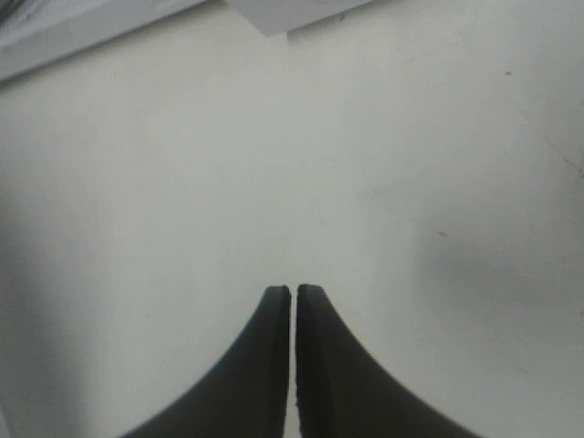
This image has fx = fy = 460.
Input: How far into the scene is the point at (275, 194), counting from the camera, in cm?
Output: 24.1 centimetres.
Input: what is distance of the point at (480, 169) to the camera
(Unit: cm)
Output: 20.4 centimetres.
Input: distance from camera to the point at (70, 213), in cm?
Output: 29.5 centimetres.
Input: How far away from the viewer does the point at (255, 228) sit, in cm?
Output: 24.4 centimetres.
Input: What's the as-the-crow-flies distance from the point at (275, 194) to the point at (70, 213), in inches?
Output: 5.7 inches.
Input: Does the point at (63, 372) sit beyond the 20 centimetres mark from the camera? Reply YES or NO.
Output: YES.
